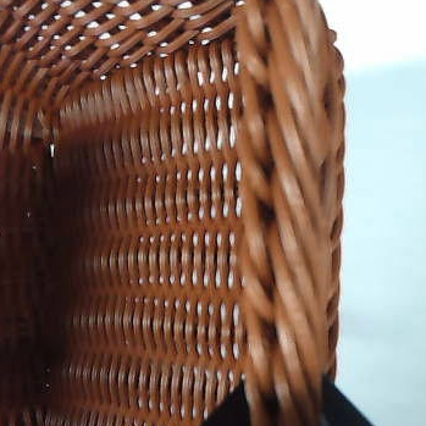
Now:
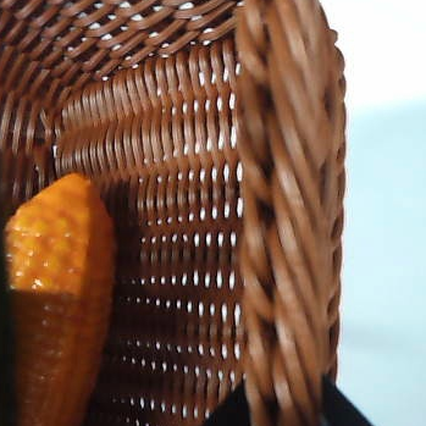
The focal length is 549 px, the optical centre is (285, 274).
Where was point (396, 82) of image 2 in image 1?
hidden
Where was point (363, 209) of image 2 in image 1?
hidden
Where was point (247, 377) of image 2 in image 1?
moved
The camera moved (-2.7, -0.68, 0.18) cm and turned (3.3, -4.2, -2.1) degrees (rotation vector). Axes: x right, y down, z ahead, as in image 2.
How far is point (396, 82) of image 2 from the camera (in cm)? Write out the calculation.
In image 1: hidden, so can't triangulate
Estimated depth ≈ 36.4 cm
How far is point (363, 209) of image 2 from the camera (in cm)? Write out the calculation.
In image 1: hidden, so can't triangulate
Estimated depth ≈ 34.5 cm
